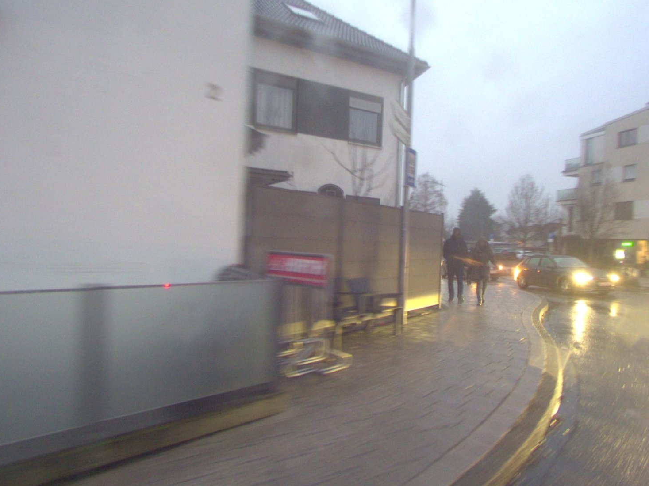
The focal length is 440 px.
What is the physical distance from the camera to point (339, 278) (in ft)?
21.5

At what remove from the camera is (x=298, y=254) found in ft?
16.0

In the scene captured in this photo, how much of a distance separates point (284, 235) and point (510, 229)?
1541 inches

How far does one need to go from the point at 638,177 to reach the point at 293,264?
1662 inches

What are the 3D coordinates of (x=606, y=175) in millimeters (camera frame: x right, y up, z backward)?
(25847, 6000, -39854)

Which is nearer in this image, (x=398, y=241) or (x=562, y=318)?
(x=398, y=241)

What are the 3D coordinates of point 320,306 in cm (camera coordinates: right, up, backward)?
(-4, -79, -560)

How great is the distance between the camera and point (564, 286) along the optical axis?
1597 cm

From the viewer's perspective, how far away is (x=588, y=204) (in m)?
34.3

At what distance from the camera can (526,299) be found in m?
11.7

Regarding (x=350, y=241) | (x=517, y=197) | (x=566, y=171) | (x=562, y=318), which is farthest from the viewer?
(x=566, y=171)

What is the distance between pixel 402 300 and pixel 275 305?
9.02ft

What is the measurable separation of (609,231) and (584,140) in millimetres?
13092

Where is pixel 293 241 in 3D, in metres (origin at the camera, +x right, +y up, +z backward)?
(-0.40, 0.02, -5.76)

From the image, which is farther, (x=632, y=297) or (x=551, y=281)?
(x=551, y=281)

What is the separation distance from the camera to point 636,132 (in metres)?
41.0

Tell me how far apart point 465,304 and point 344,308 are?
483cm

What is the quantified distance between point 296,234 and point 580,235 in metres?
37.5

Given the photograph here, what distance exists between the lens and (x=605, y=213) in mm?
33866

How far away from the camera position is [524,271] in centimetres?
1839

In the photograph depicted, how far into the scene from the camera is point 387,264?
299 inches

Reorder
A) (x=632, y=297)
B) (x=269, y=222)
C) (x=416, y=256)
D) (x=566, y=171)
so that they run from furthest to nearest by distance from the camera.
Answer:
(x=566, y=171)
(x=632, y=297)
(x=416, y=256)
(x=269, y=222)

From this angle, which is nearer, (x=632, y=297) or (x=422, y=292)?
(x=422, y=292)
